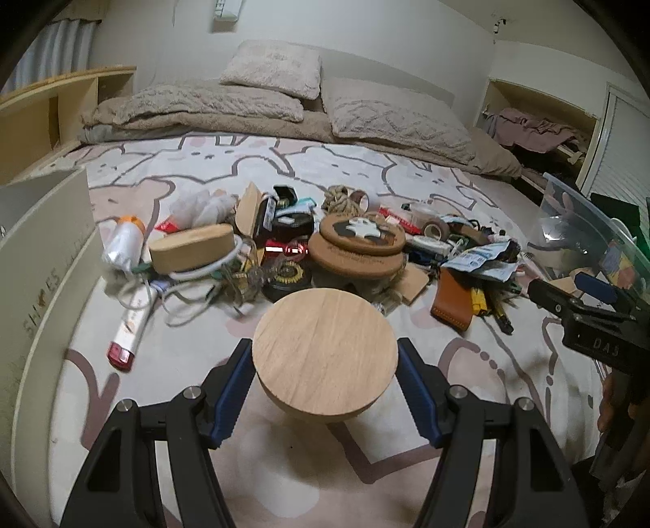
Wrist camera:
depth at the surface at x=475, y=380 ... 18.3 cm
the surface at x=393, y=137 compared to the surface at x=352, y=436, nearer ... the surface at x=352, y=436
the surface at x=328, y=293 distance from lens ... 12.6 cm
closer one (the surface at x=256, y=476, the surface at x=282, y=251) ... the surface at x=256, y=476
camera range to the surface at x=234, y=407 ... 8.0 cm
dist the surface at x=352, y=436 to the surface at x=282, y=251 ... 17.6 cm
